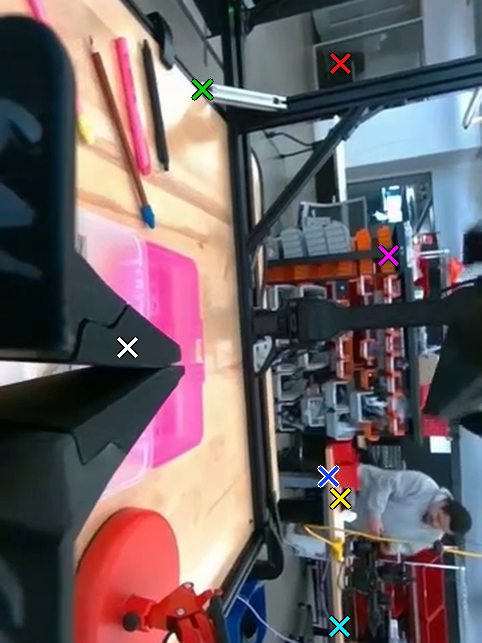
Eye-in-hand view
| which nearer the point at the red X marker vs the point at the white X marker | the point at the white X marker |
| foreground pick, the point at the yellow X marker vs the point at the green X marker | the point at the green X marker |
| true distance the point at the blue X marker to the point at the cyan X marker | 0.80 m |
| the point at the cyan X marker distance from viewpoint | 2.20 m |
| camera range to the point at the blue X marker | 2.12 m |
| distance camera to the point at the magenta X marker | 2.31 m |
